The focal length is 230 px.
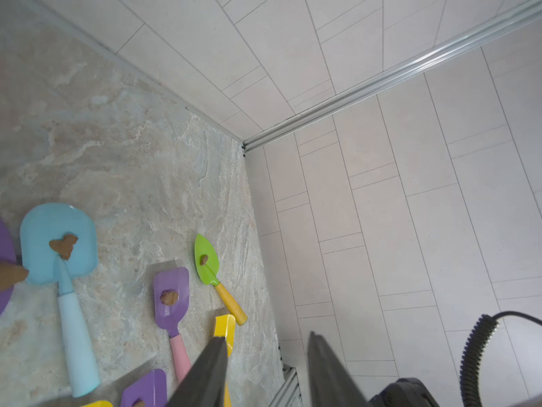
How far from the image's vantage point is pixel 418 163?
622mm

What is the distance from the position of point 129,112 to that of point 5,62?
146 mm

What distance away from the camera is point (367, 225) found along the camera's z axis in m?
0.661

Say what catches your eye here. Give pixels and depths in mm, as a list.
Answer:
- green trowel (206, 260): 456 mm

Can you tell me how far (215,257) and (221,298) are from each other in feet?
0.269

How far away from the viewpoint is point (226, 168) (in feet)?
2.087

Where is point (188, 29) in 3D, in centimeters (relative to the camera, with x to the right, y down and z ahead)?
(-15.2, -30.0, 43.3)

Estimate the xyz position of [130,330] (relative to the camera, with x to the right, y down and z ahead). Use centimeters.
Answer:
(-19.5, 16.5, 30.7)

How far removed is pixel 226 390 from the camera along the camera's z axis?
0.420 metres

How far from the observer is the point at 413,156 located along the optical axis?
24.76 inches

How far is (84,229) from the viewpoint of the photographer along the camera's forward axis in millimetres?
282

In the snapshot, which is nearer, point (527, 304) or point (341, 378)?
point (341, 378)

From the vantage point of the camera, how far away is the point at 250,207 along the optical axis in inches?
27.20

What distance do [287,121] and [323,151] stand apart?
0.525 ft

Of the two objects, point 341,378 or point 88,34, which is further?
point 88,34

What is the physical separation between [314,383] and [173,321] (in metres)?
0.357

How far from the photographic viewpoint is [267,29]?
1.537 feet
